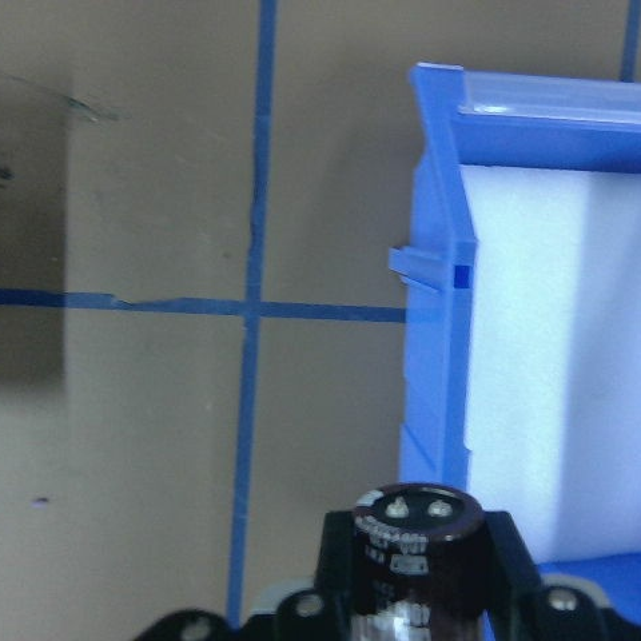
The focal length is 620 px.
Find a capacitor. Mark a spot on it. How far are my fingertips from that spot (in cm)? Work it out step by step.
Where the fingertips would meet: at (417, 548), depth ≈ 16.0 cm
Capacitor: at (422, 537), depth ≈ 13.0 cm
Ahead = object depth − fingertip depth = 13.0 − 16.0 = -3.0 cm
Right of the fingertips ≈ -0.1 cm
Down from the fingertips ≈ -1.3 cm
Straight-line distance = √(ahead² + right² + down²) = √((-3.0)² + (-0.1)² + (-1.3)²) = 3.3 cm
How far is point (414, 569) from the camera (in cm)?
12.7
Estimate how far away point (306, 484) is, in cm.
41.7
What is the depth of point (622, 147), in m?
0.37
